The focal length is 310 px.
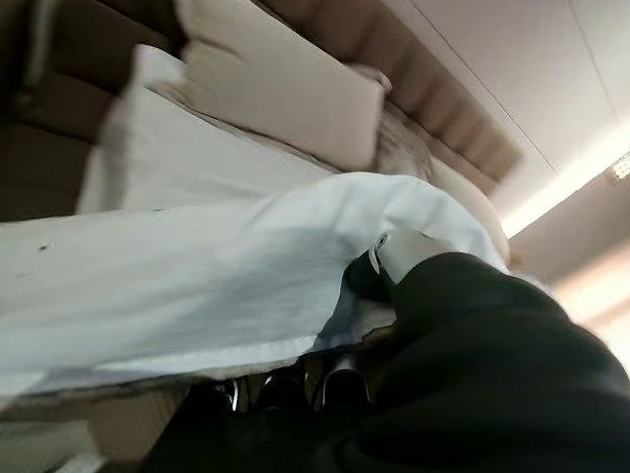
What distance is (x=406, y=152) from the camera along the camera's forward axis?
1.075 metres

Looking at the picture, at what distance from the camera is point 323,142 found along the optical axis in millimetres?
896

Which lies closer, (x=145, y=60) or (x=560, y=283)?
(x=145, y=60)

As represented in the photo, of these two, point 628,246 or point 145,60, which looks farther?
point 628,246

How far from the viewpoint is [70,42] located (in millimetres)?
765

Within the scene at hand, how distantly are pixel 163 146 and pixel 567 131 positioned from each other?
7.460 ft

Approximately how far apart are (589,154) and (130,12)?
2632 mm

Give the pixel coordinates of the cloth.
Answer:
(195,281)

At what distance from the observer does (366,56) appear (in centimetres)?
110.1

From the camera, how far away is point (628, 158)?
78.84 inches

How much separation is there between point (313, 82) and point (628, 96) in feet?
6.789

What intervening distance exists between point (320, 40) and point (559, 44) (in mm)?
1243

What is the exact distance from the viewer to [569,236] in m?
2.422

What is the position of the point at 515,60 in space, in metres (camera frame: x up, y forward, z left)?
(0.818, 1.484, -0.932)

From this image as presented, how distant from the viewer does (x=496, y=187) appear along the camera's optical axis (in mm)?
1846

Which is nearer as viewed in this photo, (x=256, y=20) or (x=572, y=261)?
(x=256, y=20)

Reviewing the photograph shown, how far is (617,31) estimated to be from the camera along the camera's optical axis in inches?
58.65

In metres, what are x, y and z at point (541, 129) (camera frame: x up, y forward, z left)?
(0.619, 1.851, -1.316)
